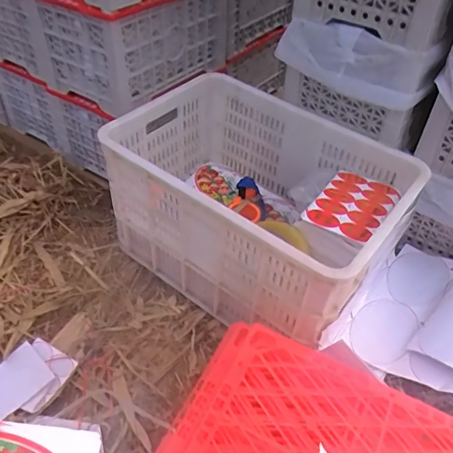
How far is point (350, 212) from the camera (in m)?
0.805
